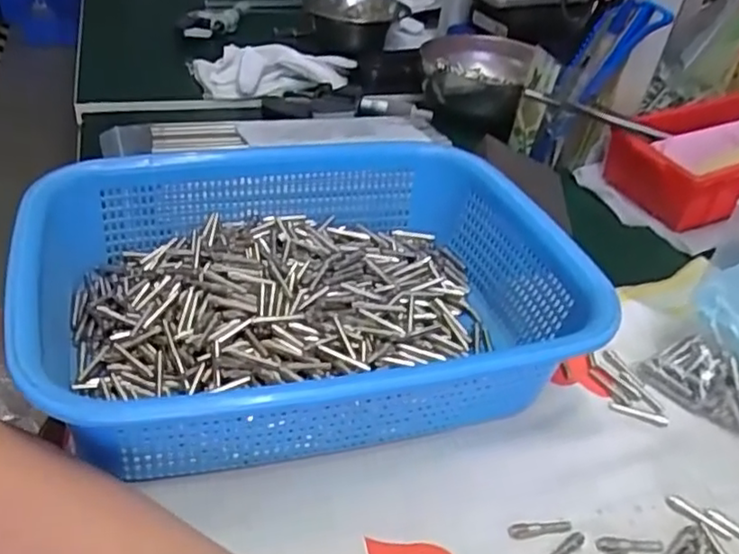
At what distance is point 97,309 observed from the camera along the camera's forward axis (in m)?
0.35

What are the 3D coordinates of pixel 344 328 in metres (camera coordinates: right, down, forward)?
(-0.015, 0.029, 0.363)

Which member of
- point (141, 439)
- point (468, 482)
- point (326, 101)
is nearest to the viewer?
point (141, 439)

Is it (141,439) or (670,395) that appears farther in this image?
(670,395)

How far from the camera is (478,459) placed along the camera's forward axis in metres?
0.33

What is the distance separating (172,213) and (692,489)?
325 mm

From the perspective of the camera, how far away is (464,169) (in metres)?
0.44

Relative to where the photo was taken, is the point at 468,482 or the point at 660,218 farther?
the point at 660,218

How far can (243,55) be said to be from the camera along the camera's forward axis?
26.09 inches

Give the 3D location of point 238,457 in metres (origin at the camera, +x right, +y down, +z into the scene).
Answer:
(-0.061, 0.083, 0.295)

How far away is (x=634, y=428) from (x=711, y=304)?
0.08 metres

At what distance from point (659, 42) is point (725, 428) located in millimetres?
306

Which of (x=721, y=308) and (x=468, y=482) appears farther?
(x=721, y=308)

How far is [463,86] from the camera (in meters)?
0.63

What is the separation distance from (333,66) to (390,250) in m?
0.33

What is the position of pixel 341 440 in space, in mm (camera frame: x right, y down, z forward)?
(-14, 79, 313)

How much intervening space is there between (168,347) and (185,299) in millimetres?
31

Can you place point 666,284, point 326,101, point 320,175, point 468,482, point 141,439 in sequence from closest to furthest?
point 141,439 < point 468,482 < point 320,175 < point 666,284 < point 326,101

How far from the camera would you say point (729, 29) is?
649mm

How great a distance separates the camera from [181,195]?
402 mm

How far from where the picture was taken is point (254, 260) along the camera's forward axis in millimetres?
385

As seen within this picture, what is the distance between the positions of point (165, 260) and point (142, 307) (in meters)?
0.04

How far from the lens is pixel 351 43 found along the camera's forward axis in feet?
2.51
